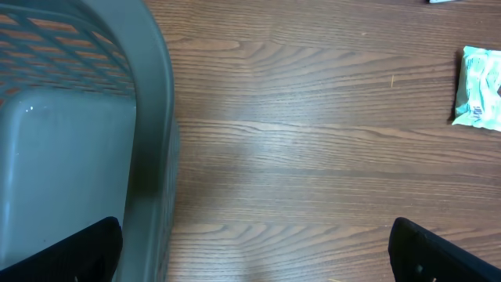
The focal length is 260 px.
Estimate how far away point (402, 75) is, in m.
0.416
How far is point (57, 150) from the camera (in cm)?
35.5
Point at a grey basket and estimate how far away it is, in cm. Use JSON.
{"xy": [88, 81], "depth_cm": 29.1}
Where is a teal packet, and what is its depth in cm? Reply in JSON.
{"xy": [477, 96], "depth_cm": 40.1}
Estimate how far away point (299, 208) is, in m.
0.406
